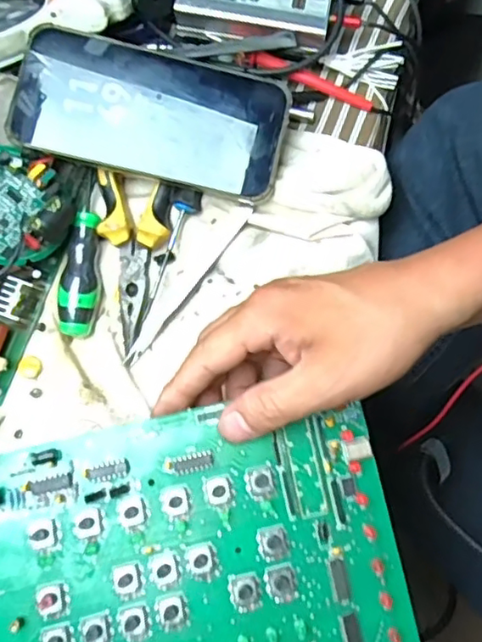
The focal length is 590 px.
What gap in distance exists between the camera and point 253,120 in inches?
14.61

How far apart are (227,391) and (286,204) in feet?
0.414

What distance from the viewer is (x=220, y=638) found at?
0.294 meters

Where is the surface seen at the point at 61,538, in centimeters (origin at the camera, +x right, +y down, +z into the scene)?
(-8.6, 10.5, 30.3)

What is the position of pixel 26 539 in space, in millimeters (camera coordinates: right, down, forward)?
(-102, 105, 304)

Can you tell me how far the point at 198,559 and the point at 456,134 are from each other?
31.9 centimetres

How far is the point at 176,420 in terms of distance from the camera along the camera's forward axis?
1.034 feet

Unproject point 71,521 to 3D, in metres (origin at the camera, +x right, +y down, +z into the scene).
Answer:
(-0.082, 0.098, 0.305)

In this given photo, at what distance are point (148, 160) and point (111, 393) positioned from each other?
0.483 ft

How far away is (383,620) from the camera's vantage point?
291 millimetres

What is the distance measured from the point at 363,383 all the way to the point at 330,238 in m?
0.131

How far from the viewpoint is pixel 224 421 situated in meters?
0.304

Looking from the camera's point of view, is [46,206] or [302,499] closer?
[302,499]

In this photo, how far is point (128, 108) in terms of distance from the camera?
1.215ft

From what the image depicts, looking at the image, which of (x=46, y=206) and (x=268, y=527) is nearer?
(x=268, y=527)

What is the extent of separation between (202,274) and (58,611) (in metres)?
0.201

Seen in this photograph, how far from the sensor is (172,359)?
38.9 cm

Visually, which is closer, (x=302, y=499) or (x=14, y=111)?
(x=302, y=499)

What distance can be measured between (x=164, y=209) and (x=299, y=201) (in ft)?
0.288

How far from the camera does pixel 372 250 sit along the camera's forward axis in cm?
39.5

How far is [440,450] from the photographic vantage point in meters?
0.424
